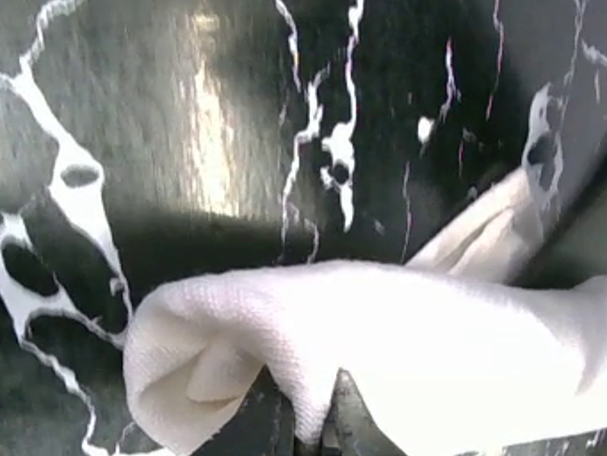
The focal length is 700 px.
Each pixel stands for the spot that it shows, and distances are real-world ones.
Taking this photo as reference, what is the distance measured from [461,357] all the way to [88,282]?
0.295 feet

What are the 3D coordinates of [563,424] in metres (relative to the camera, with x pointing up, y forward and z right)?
(-0.060, 0.204, 0.079)

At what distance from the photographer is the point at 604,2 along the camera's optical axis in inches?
9.23

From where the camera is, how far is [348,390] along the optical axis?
0.404 feet

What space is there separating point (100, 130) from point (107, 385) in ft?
0.175

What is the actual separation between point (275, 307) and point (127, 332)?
0.111 ft

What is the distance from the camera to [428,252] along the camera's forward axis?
20.4 centimetres

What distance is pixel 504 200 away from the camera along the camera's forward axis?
222mm

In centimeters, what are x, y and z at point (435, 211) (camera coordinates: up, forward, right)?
(0.5, 20.4, 3.9)

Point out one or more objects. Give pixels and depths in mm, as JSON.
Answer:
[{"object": "napkin", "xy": [465, 348], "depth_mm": 170}]

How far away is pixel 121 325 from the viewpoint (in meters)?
0.146

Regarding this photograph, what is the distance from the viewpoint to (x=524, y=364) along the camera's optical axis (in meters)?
0.179

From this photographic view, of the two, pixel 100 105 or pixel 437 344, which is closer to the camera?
pixel 100 105

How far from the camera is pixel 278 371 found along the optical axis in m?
0.129

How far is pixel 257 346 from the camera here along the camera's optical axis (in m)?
0.134

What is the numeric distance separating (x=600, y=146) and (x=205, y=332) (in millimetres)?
181

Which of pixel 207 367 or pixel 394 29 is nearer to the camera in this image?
pixel 207 367

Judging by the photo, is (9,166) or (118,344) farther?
(118,344)
